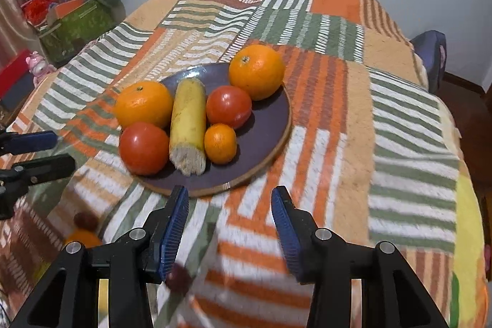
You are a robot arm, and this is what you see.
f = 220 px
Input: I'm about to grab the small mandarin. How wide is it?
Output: roughly 2.9 centimetres
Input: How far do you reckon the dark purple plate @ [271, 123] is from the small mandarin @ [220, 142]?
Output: roughly 5.9 centimetres
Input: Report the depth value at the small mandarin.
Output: roughly 18.9 centimetres
